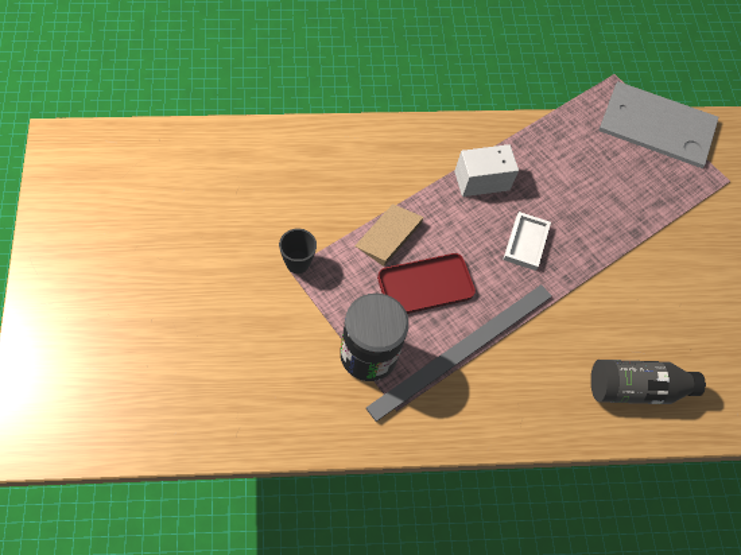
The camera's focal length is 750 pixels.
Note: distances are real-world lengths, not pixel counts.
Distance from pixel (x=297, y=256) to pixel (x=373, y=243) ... 10.7 centimeters
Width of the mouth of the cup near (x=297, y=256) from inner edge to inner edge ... 4.4 centimeters
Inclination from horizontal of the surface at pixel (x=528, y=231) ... 0 degrees
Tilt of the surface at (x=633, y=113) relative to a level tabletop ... 1 degree
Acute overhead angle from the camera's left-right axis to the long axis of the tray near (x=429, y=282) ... 16 degrees
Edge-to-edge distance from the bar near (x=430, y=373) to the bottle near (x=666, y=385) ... 10.2 centimeters
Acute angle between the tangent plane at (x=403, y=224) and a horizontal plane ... 18 degrees
